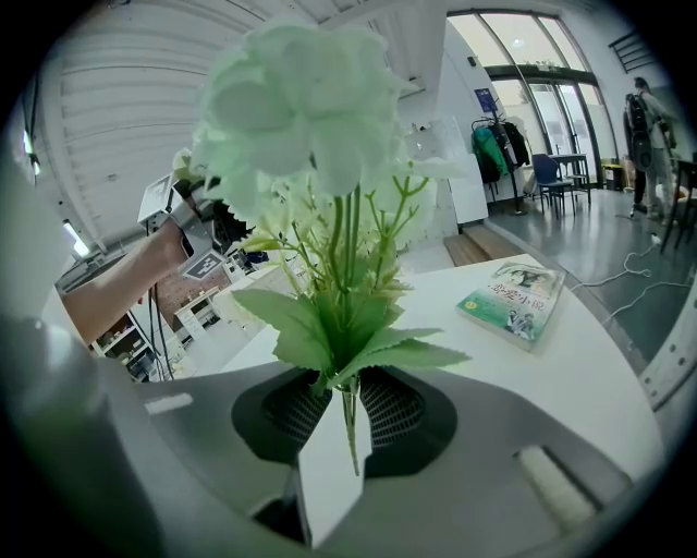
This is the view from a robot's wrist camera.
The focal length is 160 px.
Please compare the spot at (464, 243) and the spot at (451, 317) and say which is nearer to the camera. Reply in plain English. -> That would be the spot at (451, 317).
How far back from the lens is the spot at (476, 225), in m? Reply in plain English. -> About 2.29 meters.
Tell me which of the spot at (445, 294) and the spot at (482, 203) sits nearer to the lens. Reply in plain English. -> That's the spot at (445, 294).
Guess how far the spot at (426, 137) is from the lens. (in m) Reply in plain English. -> 2.01 meters from the camera.
